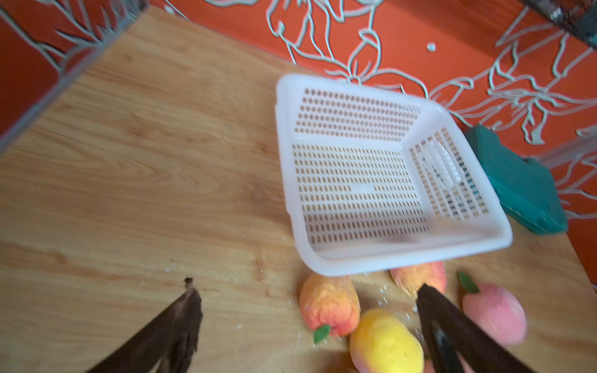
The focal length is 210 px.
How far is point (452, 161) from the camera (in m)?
0.395
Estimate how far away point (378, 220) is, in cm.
36.6
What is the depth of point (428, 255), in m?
0.246
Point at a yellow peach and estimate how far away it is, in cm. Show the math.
Location: (384, 342)
Edge pixels: (348, 340), (418, 340)
Size in the image = 418 - 348 = 70 px
Physical size ≈ 7.7 cm
Distance = focal length × physical size / size in the image = 210 × 7.7 / 70 = 23.1 cm
